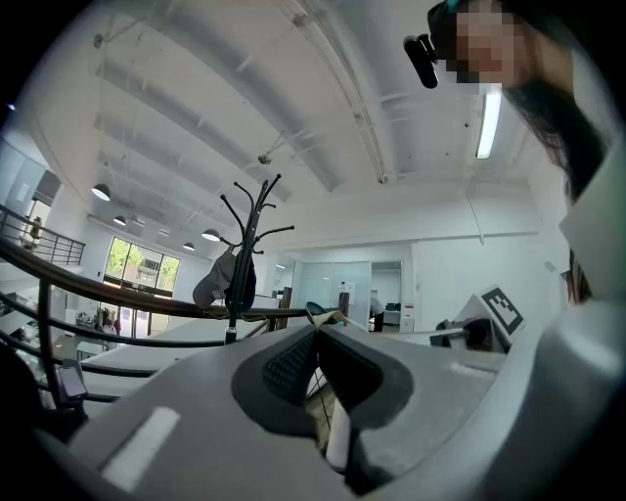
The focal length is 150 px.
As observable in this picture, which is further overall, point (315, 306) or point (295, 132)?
point (295, 132)

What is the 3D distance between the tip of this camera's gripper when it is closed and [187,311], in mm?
854

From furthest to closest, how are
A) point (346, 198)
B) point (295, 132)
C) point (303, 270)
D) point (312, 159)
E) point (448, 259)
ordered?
point (303, 270) > point (346, 198) > point (312, 159) > point (295, 132) > point (448, 259)

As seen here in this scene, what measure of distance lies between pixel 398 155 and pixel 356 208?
48.46 inches

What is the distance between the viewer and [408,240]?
209.1 centimetres

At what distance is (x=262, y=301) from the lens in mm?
2782

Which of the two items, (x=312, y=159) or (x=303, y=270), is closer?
(x=312, y=159)

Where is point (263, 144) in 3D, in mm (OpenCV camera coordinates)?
(-932, -1966, 2250)

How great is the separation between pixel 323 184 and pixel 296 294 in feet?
11.56

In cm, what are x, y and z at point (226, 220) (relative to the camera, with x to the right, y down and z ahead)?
(-299.9, -106.9, 450.5)

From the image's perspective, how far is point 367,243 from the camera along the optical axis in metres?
2.46

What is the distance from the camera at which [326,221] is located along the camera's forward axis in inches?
119.38

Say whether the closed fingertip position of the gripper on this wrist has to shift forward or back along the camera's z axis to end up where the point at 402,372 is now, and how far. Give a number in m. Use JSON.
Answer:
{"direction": "back", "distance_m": 0.066}

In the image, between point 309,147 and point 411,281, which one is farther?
point 411,281

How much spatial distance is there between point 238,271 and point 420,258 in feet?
7.90

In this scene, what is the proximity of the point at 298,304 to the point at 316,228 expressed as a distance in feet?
9.43

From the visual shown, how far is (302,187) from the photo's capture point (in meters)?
3.31

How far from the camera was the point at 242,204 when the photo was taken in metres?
3.90

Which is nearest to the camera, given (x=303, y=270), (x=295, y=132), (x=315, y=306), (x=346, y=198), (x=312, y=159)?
(x=315, y=306)

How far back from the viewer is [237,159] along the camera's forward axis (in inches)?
102.26

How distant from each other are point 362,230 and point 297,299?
3.36 meters

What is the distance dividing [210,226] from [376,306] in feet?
20.34

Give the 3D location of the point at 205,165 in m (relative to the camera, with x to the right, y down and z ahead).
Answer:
(-2.482, -1.970, 2.619)

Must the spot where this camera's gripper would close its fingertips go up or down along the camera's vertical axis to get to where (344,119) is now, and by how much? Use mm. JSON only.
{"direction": "up", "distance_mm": 1968}

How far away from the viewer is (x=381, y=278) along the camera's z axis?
14.344 ft

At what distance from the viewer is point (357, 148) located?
6.933ft

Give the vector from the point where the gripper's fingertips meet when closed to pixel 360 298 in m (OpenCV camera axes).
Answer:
(1.264, 1.257, 3.795)
